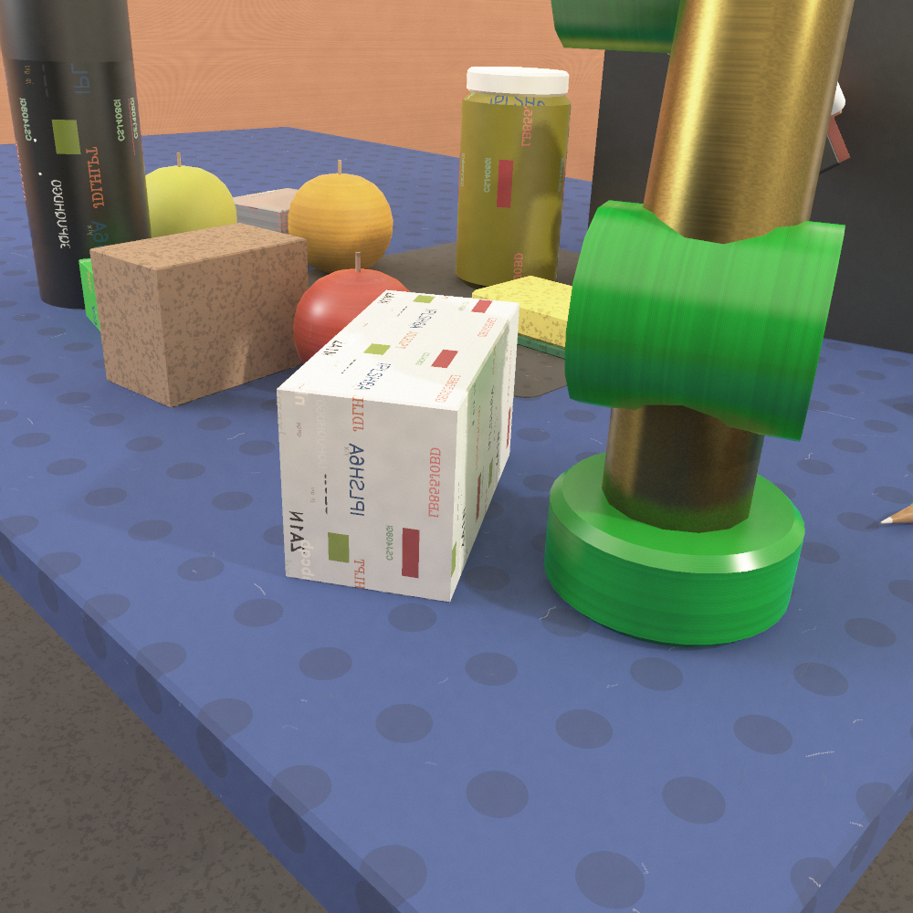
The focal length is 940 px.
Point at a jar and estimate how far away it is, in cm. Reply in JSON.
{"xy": [511, 174], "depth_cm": 64.0}
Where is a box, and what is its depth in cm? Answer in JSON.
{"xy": [397, 443], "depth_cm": 30.2}
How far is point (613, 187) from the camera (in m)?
0.65
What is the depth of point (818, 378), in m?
0.55
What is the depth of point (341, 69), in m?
3.47
